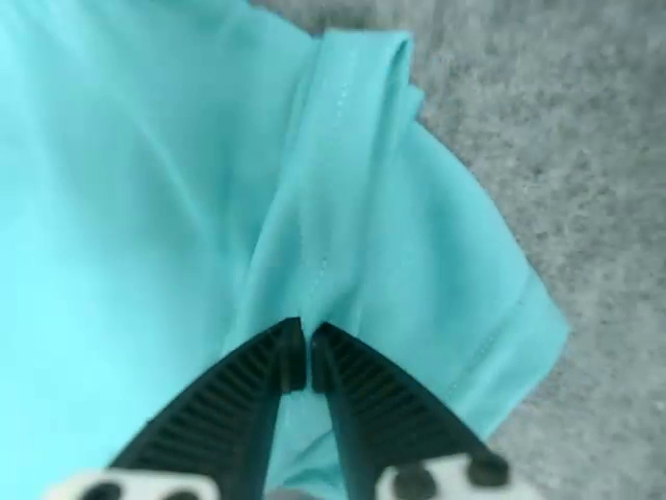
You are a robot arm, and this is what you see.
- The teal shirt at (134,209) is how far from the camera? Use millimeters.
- 147mm
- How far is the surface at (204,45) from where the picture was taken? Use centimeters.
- 13.5cm
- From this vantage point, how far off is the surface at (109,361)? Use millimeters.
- 158mm
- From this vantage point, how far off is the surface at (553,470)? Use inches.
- 6.4in
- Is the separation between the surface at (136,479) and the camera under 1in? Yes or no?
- no
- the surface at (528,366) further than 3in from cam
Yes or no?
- yes
